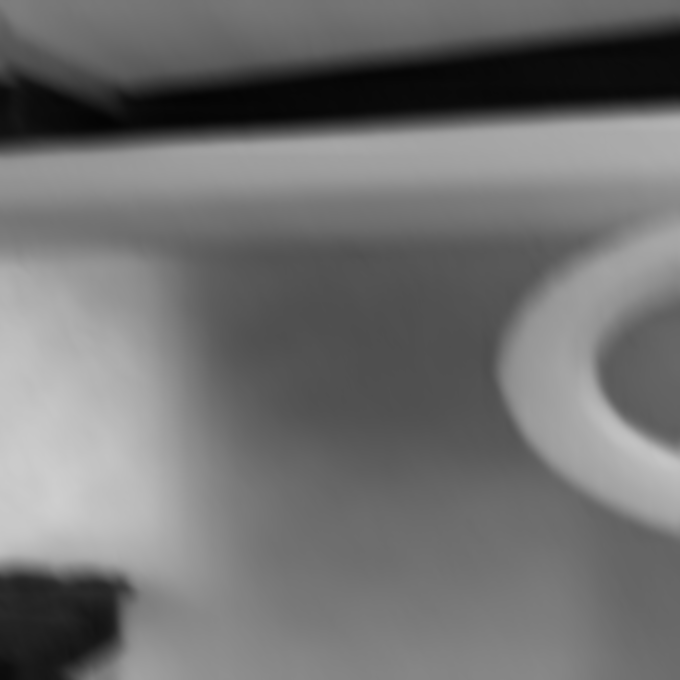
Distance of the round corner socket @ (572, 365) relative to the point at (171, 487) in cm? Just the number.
4.6

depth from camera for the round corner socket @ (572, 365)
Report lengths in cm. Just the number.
7.3

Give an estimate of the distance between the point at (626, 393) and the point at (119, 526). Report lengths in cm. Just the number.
5.7

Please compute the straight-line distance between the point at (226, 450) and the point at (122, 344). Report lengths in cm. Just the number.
2.2

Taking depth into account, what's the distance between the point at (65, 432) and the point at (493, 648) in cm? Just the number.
5.6

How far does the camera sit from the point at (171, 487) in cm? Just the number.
8.7

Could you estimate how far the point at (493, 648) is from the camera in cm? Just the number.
7.9

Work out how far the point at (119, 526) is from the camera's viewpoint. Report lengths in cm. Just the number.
8.9

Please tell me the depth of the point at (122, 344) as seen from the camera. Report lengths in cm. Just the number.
8.9

